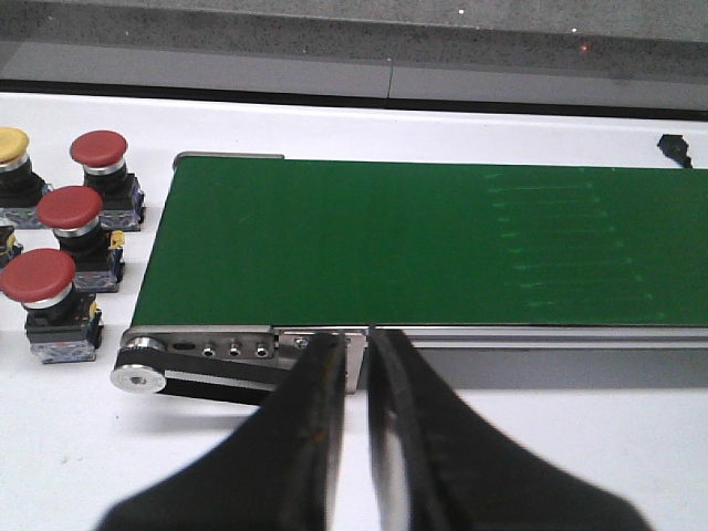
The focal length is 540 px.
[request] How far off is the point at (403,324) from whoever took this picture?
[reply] From the lens, the point at (403,324) is about 31 cm away.
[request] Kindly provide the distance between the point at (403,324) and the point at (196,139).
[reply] Measured point to point, the point at (403,324) and the point at (196,139) are 31 cm apart.
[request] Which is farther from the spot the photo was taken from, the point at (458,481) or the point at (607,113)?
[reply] Between the point at (458,481) and the point at (607,113), the object deeper in the scene is the point at (607,113).
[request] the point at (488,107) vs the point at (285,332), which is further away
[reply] Checking the point at (488,107) against the point at (285,332), the farther from the camera turns out to be the point at (488,107).
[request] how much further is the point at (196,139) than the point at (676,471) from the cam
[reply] Compared with the point at (676,471), the point at (196,139) is farther from the lens by 19 cm.
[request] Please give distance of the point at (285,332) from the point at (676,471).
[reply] Taking depth into account, the point at (285,332) and the point at (676,471) are 25 cm apart.
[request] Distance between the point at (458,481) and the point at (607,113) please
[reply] The point at (458,481) and the point at (607,113) are 63 cm apart.
